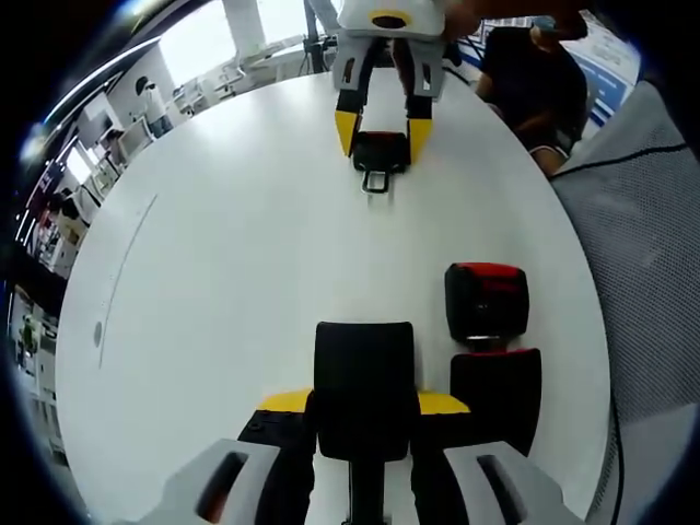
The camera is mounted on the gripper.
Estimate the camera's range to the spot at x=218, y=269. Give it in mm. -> 170 millimetres from the camera.
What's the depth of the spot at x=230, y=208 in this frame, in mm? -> That's 200 millimetres.
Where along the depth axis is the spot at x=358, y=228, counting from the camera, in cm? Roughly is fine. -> Looks like 17 centimetres.
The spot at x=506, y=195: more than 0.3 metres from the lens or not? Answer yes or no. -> no
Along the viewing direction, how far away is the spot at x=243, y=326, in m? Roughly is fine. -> 0.15 metres, roughly.
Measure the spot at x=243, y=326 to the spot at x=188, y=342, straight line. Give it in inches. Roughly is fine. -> 2 inches
